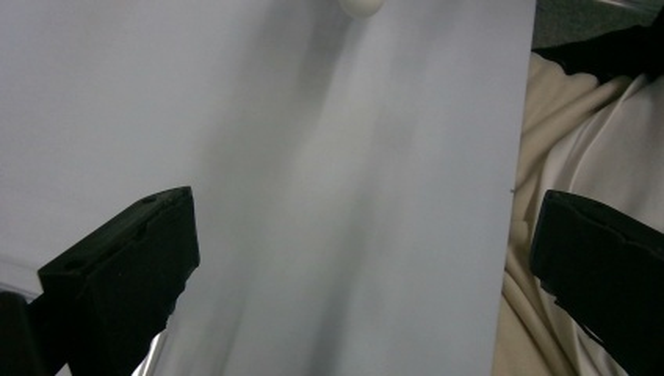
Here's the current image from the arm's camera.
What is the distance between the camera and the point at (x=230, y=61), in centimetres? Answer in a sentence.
The point at (x=230, y=61) sits 26.6 cm from the camera.
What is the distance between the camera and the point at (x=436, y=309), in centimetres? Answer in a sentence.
The point at (x=436, y=309) sits 21.3 cm from the camera.
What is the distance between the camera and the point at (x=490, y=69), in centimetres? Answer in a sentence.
The point at (x=490, y=69) sits 26.8 cm from the camera.
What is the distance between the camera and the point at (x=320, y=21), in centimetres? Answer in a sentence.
The point at (x=320, y=21) sits 27.9 cm from the camera.
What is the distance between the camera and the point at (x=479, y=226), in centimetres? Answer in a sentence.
The point at (x=479, y=226) sits 22.9 cm from the camera.
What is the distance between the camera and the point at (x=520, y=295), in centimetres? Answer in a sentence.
The point at (x=520, y=295) sits 26.5 cm from the camera.
